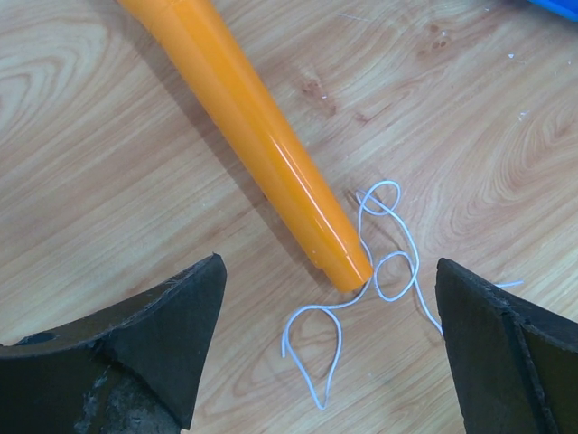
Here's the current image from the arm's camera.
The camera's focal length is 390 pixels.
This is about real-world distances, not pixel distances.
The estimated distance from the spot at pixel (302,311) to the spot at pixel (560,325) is 17 cm.
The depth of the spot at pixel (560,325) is 8 cm.
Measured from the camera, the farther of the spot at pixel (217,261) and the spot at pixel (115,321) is the spot at pixel (217,261).
